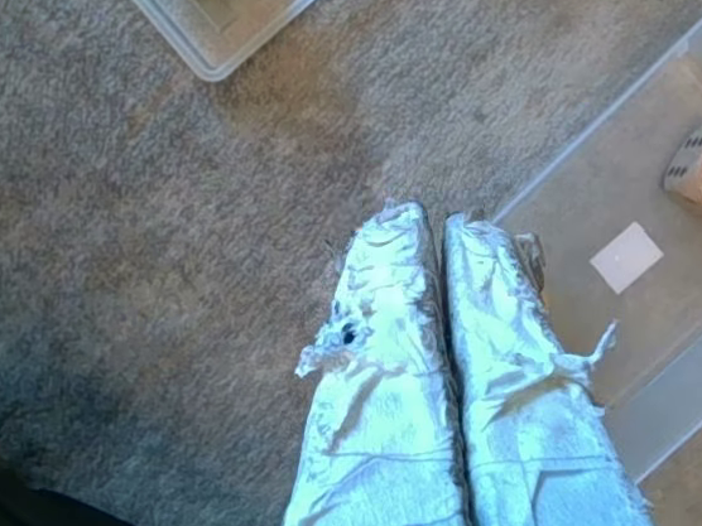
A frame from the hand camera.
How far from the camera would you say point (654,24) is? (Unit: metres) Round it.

0.52 metres

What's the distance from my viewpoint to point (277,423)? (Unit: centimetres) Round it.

56 centimetres

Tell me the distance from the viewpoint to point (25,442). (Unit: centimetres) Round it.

57 centimetres

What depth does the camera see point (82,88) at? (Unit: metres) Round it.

0.54 metres

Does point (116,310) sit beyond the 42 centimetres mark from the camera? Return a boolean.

true

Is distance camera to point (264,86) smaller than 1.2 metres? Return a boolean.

true

